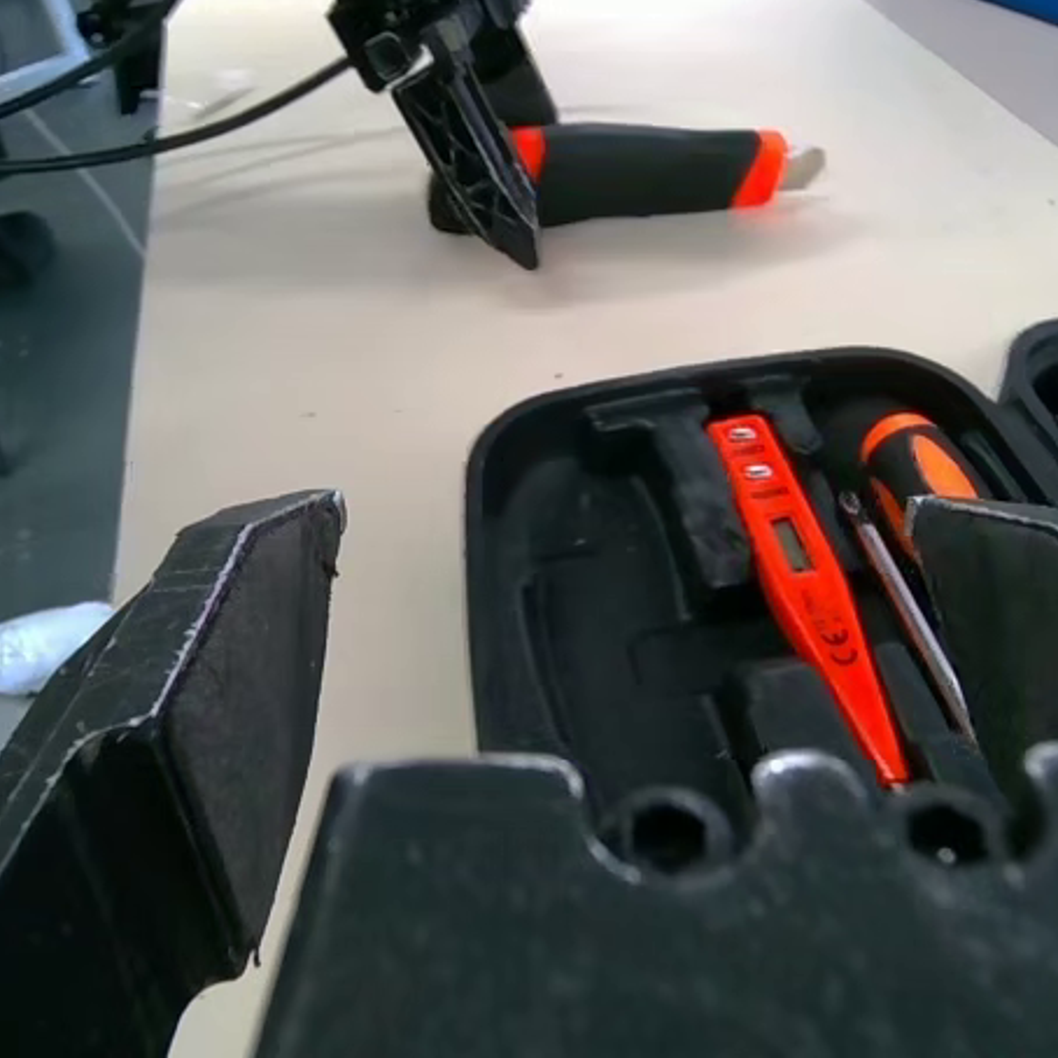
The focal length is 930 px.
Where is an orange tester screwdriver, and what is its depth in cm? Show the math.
Pixel: (807, 593)
Edges: (777, 616), (850, 585)
Size in the image = sqrt((850 - 777)^2 + (616 - 585)^2) = 79 px
Physical size: about 1.8 cm
Distance from the camera = focal length * physical size / size in the image = 930 * 1.8 / 79 = 21.2 cm
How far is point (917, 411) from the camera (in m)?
0.26
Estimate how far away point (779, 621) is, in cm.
21.2
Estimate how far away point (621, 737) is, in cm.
20.0
